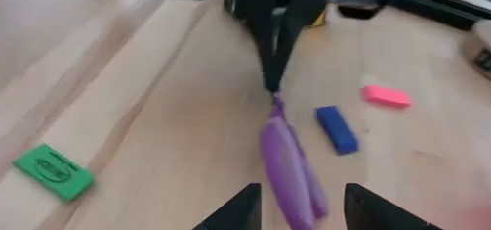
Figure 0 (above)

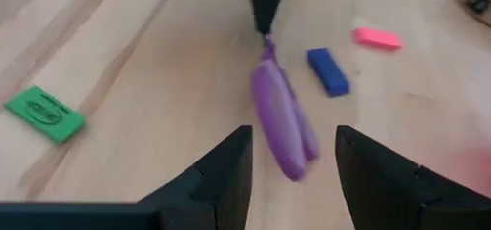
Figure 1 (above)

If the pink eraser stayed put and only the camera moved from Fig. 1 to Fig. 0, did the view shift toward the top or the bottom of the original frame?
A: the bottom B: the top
B
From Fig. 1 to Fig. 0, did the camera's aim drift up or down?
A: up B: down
A
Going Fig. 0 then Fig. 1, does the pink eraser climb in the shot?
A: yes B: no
A
